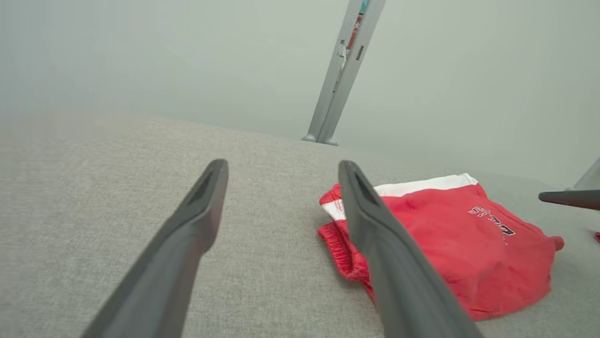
Which of point (97, 229) and point (420, 7) is at the front, depth-wise?
Answer: point (97, 229)
Work out whether point (277, 306) or point (427, 33) is the more distant one.
Answer: point (427, 33)
Which sits in front relative to the camera, point (16, 32) or point (229, 204)?
Answer: point (229, 204)
please estimate depth for point (268, 0)
Round it.
Answer: ~58cm
Estimate, in the real 3D scene, the distance from point (427, 33) to point (97, 229). Round it.
Answer: ~76cm
